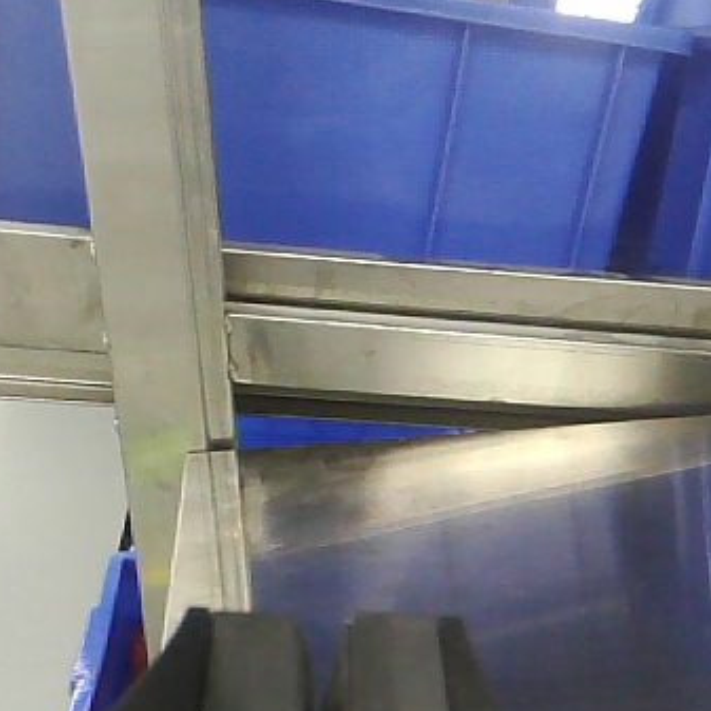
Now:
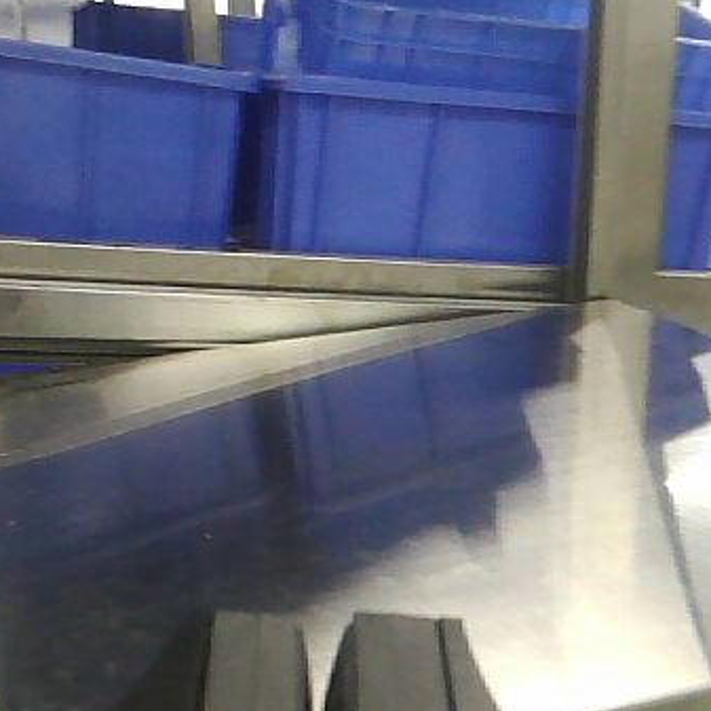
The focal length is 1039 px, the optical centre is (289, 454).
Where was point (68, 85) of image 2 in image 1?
[433, 44]
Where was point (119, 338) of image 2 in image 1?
[484, 399]
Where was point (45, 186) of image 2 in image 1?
[388, 183]
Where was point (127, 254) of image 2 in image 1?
[500, 280]
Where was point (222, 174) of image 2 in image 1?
[624, 168]
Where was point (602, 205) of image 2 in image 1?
out of view
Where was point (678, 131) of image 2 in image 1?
out of view
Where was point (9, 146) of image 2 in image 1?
[349, 129]
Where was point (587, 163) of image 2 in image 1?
out of view
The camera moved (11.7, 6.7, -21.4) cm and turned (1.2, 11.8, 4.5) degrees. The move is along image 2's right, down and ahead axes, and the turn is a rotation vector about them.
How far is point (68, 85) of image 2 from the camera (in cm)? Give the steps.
Same point in image 1: (433, 44)
Lens distortion: small
With the camera's turn undone = (433, 44) rotated by (-1.2, -11.8, -4.5) degrees = (187, 69)
Parallax in x = 187 - 68 = 119 px
Pixels from centre = 187 - 289 = -102 px
Depth = (focal length * move right - pixels from centre * move ahead) / parallax = (1039 * 11.7 - (-102) * (-21.4)) / 119 = (12156.3 - 2182.8) / 119 = 9973.5 / 119 = 83.8 cm
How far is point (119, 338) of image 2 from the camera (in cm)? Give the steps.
Same point in image 1: (484, 399)
Lens distortion: small
With the camera's turn undone = (484, 399) rotated by (-1.2, -11.8, -4.5) degrees = (264, 415)
Parallax in x = 264 - 119 = 145 px
Pixels from centre = 264 - 289 = -25 px
Depth = (focal length * move right - pixels from centre * move ahead) / parallax = (1039 * 11.7 - (-25) * (-21.4)) / 145 = (12156.3 - 535) / 145 = 11621.3 / 145 = 80.1 cm
